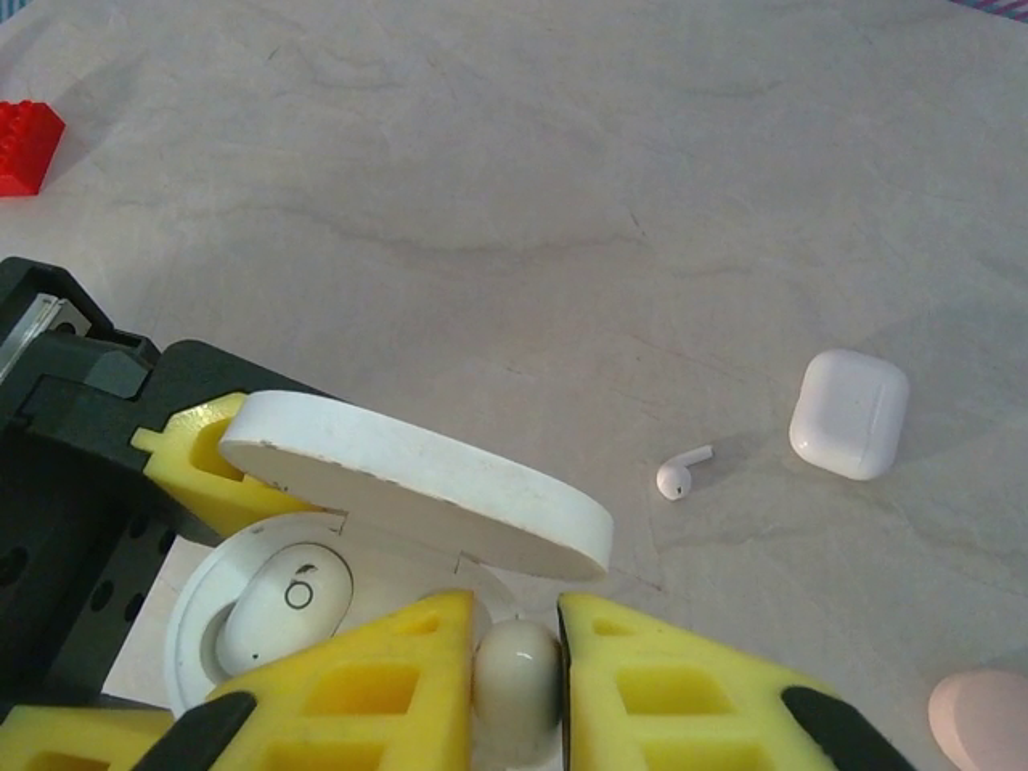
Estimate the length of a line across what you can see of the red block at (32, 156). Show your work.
Real size ≈ 6.3 cm
Opposite edges: (32, 101), (32, 195)
Size in the image = 195 − 101 = 94 px
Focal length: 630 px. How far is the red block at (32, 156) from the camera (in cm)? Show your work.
Depth = focal length × real size / size in the image = 630 × 6.3 / 94 = 42.2 cm
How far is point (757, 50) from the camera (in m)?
0.405
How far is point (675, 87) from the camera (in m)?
0.397
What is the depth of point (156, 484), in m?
0.106
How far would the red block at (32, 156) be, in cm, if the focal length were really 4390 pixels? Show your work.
Depth = focal length × real size / size in the image = 4390 × 6.3 / 94 = 294.2 cm
